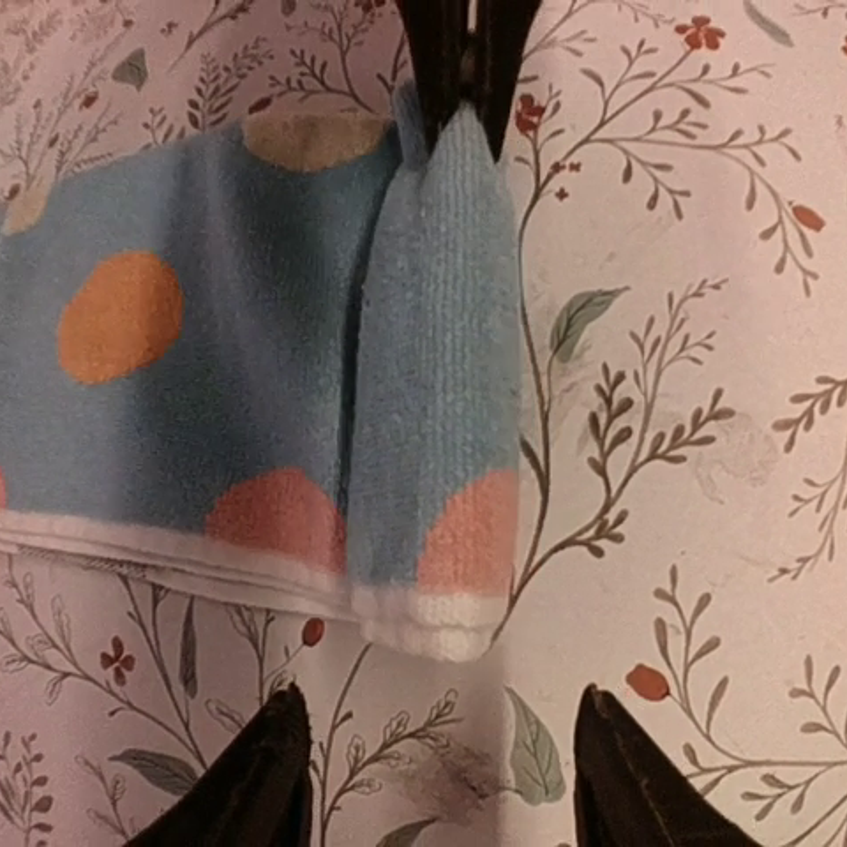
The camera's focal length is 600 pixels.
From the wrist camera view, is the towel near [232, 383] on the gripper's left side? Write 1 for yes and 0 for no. 1
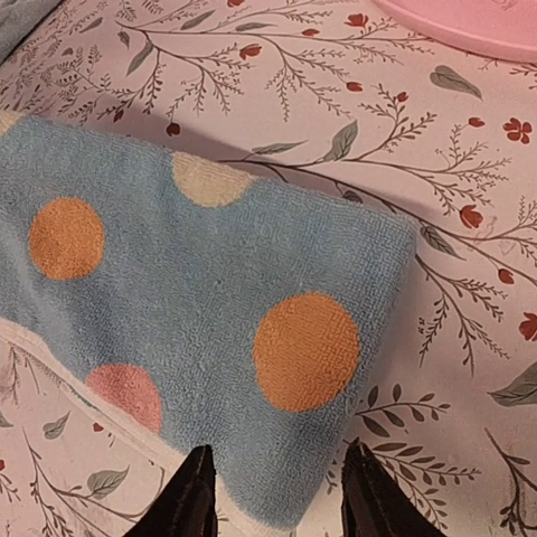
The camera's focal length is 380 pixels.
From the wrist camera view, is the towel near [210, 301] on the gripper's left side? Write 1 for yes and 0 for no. 1
